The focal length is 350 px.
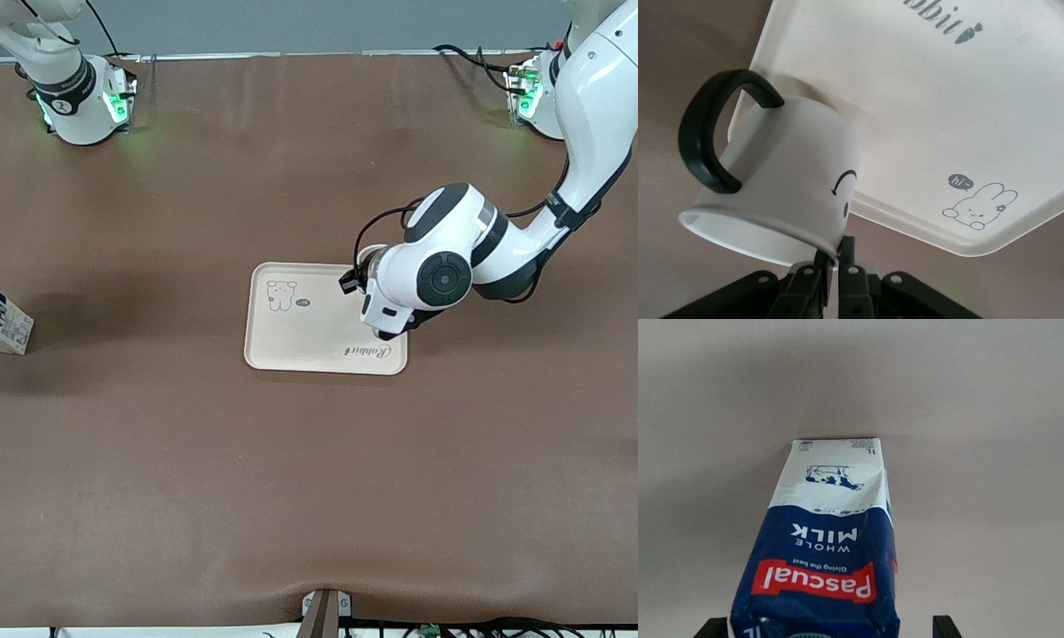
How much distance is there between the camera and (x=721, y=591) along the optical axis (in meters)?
0.37

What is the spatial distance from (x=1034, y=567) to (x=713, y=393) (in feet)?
1.16

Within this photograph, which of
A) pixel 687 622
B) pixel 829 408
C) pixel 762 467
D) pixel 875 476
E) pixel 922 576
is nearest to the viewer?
pixel 875 476

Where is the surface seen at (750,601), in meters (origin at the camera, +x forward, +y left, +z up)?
(0.141, 0.042, -0.051)

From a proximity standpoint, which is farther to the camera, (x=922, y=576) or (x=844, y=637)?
(x=922, y=576)

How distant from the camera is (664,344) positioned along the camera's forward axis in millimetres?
268

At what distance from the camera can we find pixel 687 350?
0.27 metres

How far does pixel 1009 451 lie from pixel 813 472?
17.9 centimetres

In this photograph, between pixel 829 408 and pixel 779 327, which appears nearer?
pixel 779 327

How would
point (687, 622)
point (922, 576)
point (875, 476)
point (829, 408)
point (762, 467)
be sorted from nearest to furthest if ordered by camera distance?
point (875, 476) → point (829, 408) → point (762, 467) → point (922, 576) → point (687, 622)

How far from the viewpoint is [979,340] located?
10.48 inches

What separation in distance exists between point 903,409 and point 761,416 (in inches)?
4.65

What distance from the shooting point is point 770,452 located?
0.998 feet

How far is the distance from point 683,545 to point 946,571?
27.1 centimetres

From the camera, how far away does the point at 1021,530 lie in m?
0.34

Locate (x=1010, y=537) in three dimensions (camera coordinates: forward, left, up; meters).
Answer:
(0.342, -0.160, -0.059)

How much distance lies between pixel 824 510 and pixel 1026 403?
0.646 ft

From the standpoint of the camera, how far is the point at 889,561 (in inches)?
6.71

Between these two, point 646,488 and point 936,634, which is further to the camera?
point 646,488

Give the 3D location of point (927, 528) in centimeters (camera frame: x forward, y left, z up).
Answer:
(33.7, -7.5, -4.9)

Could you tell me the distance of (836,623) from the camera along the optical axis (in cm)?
13.5

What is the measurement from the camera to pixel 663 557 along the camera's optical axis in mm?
353
